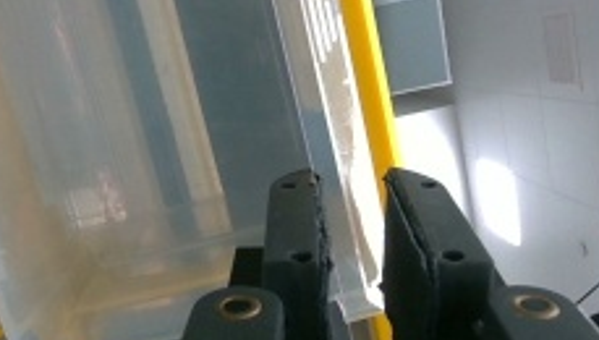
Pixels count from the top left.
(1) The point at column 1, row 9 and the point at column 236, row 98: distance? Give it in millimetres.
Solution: My estimate is 71 millimetres.
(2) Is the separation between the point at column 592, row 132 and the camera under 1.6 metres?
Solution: No.
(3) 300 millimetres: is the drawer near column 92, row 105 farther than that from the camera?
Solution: No.
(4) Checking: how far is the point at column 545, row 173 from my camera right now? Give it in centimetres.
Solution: About 279.1 centimetres from the camera.
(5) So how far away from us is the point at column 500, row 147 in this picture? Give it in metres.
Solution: Approximately 3.061 metres.
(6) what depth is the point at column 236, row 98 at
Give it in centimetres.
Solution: 16.9 centimetres or so.
